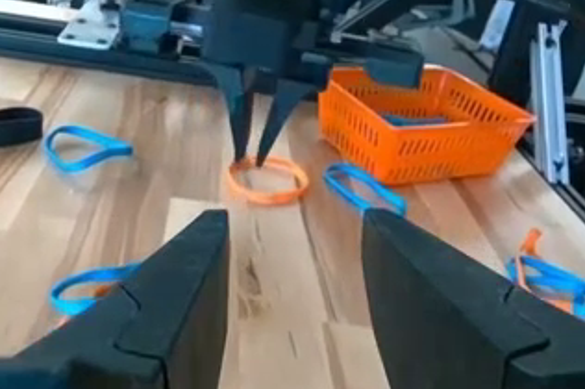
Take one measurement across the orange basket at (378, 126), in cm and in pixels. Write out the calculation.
True size ≈ 16.5 cm
Edge pixels: (321, 125), (528, 125)
Size in pixels = 528 - 321 = 207 px
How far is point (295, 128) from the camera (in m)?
0.522
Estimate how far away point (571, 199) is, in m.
0.487
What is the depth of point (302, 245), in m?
0.372
